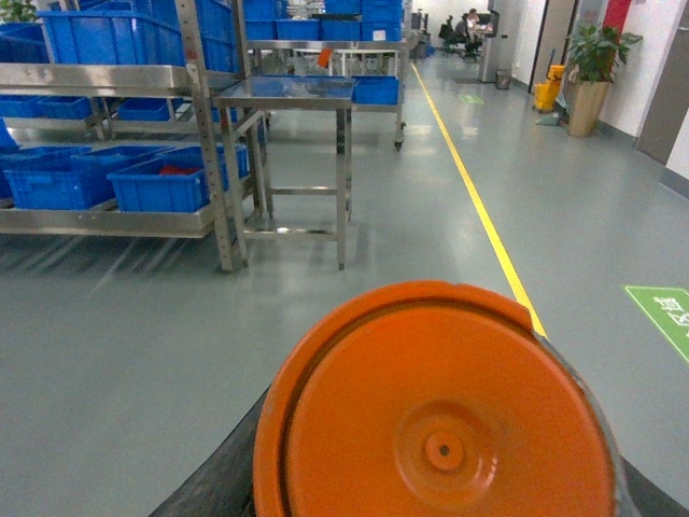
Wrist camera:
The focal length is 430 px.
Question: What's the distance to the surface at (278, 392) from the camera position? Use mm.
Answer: 71 millimeters

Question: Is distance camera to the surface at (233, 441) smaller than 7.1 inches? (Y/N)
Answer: Y

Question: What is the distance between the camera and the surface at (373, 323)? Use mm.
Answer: 70 millimeters

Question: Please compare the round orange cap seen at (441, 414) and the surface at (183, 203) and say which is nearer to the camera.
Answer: The round orange cap seen at (441, 414)

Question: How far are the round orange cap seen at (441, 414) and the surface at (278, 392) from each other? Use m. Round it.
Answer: 0.03 meters

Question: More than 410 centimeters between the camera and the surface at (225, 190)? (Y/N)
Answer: N

